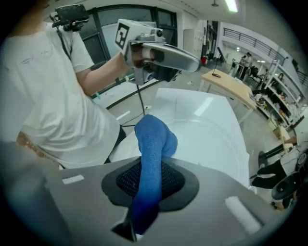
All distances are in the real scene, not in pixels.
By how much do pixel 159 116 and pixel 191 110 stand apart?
0.318 feet

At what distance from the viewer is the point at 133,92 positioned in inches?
79.27

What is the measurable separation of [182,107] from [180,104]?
0.012m

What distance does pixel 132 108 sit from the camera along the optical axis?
1737mm

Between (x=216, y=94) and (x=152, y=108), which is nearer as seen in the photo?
(x=152, y=108)

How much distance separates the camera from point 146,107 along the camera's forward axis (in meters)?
1.709

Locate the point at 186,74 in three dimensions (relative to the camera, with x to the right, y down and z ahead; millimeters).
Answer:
(1348, -1919, 2542)

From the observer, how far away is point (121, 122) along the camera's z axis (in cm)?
153.6

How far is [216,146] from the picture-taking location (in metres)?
0.127

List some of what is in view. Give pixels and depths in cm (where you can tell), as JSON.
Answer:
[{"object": "cloth", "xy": [152, 140]}, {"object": "plate", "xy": [216, 144], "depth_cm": 13.0}]

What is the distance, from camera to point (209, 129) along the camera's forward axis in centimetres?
15.2

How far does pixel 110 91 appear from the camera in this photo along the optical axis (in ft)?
5.582

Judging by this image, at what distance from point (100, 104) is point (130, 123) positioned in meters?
1.034

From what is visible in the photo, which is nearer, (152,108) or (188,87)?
(152,108)

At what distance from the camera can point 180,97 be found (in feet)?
0.791

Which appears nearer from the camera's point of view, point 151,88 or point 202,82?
point 202,82

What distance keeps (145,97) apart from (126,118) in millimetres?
777

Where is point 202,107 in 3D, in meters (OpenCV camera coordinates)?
(0.155, -0.042, 0.205)
